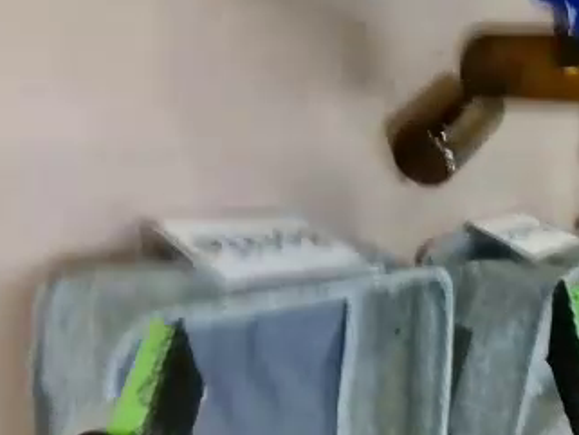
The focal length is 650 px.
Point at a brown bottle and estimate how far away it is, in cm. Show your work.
Position in the image: (442, 127)
Edge pixels: (399, 170), (470, 98)
Apparent size = √((470 − 399)² + (170 − 98)²) = 101 px
Physical size ≈ 8.3 cm
Depth = focal length × physical size ÷ apparent size = 650 × 8.3 ÷ 101 = 53.4 cm
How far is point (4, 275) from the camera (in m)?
0.29
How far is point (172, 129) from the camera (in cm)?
36.9
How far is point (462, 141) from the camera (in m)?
0.52
